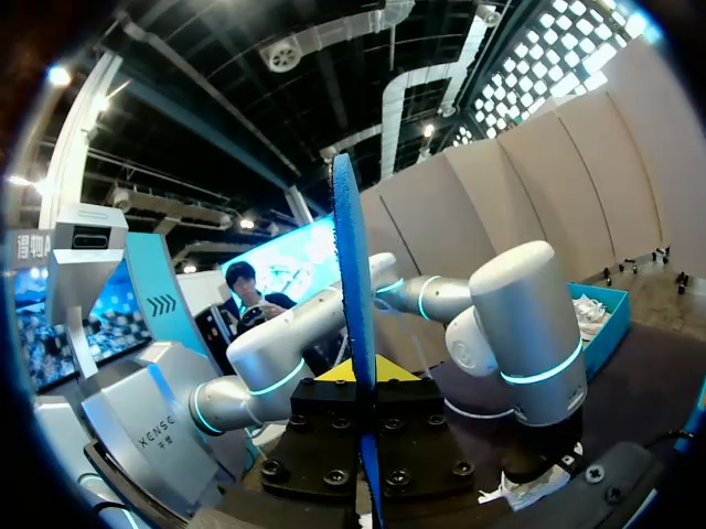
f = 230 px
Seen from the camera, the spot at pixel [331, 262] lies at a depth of 1.92 m.
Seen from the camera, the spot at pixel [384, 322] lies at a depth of 2.14 m.
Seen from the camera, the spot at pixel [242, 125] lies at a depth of 3.27 m.
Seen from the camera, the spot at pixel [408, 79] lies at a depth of 3.31 m.
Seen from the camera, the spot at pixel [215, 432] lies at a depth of 0.33 m.
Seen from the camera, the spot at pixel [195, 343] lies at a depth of 1.86 m.
